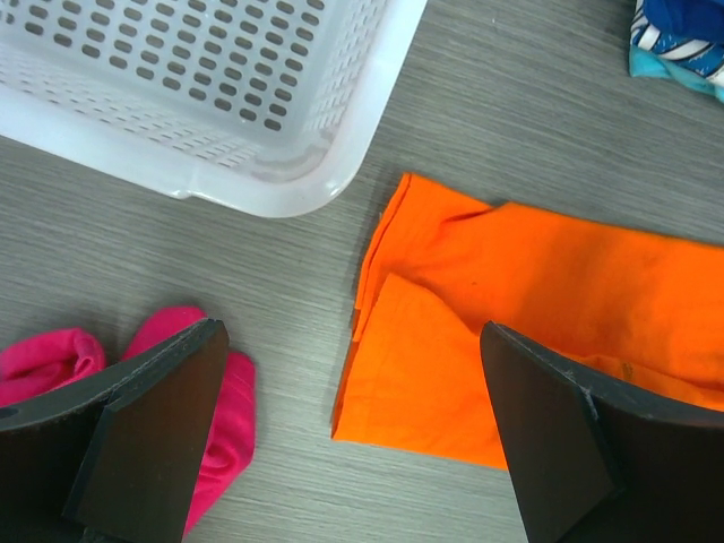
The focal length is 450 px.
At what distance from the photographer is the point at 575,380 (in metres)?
0.091

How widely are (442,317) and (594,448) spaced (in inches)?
7.44

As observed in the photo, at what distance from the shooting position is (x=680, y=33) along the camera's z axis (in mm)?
245

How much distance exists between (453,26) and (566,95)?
0.287 ft

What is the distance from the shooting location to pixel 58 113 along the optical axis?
17.0 cm

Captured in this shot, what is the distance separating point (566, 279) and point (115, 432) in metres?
0.288

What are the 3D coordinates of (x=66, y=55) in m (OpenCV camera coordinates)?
(-0.170, -0.125, 0.251)

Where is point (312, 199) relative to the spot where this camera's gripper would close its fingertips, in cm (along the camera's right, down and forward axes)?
(-1.7, -4.9, 3.3)

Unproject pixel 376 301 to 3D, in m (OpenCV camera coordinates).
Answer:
(0.008, 0.017, 0.274)

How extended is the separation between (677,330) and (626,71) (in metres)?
0.185

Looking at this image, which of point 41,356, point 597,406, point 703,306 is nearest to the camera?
point 597,406

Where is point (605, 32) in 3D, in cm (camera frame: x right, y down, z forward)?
(15.9, -15.8, 28.7)

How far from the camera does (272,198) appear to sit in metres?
0.181

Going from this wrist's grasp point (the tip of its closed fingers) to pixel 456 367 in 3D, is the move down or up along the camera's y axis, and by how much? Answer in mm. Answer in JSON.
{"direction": "down", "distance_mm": 44}

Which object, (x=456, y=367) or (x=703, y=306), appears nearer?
(x=456, y=367)

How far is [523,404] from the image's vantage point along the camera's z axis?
0.367 ft

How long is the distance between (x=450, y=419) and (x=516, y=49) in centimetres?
24.9

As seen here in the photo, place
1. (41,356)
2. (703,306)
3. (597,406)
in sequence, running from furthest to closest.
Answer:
(703,306) → (41,356) → (597,406)

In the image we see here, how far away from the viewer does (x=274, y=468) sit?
12.16 inches

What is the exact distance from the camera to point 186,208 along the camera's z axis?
0.277 m

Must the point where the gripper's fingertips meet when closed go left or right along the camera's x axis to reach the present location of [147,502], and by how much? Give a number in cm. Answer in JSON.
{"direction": "left", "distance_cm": 4.2}

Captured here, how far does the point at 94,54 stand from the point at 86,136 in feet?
0.399

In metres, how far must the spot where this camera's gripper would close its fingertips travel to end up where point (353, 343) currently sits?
0.145

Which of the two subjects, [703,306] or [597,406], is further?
[703,306]

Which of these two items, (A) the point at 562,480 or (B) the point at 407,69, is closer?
(A) the point at 562,480

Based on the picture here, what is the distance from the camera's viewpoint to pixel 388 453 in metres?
0.316

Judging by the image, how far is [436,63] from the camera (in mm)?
279
